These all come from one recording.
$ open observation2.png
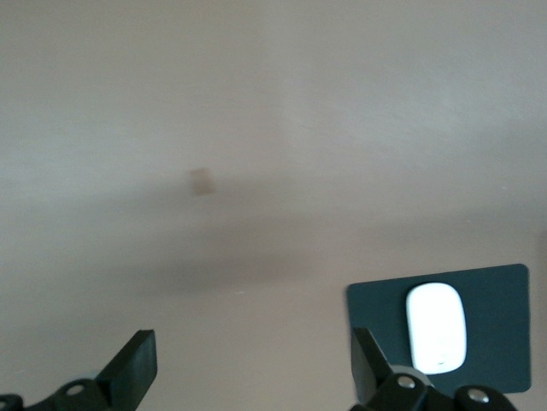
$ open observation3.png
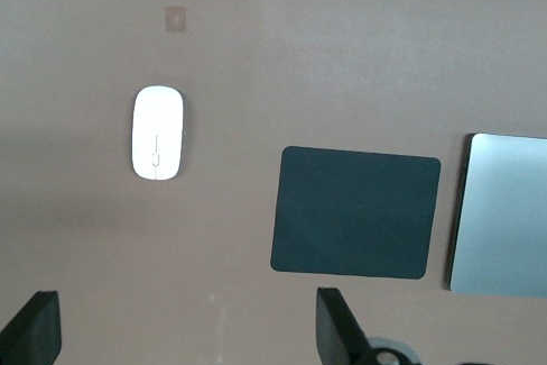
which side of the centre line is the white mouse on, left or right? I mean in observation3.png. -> left
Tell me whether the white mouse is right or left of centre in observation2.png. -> right
